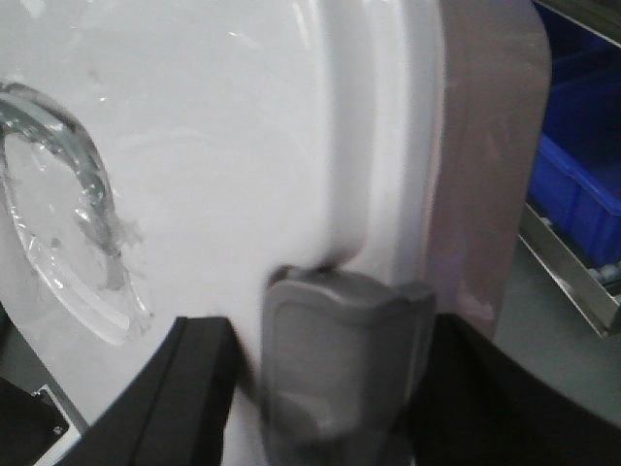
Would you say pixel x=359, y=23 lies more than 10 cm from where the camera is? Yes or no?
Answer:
No.
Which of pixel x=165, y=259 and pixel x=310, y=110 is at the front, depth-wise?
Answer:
Pixel x=310, y=110.
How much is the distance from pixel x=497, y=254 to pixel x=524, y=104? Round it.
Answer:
~3 cm.
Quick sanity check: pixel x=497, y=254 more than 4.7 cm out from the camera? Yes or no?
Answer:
Yes.
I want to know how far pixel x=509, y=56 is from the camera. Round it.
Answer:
~9 cm.
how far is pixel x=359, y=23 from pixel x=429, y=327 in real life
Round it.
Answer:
~5 cm.
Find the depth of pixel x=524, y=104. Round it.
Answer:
~9 cm.
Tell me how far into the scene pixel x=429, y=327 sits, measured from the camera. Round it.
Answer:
~9 cm.
